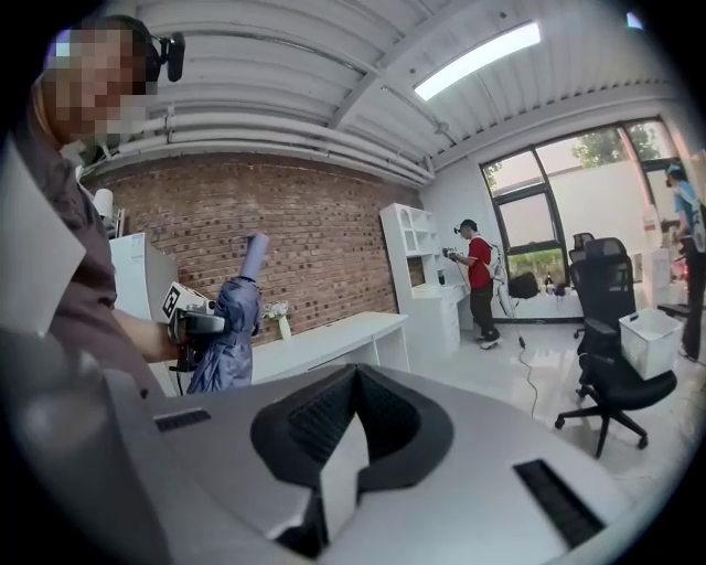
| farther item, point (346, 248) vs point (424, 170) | point (424, 170) |
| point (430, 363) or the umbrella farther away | point (430, 363) |
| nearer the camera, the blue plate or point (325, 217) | Blue plate not visible |
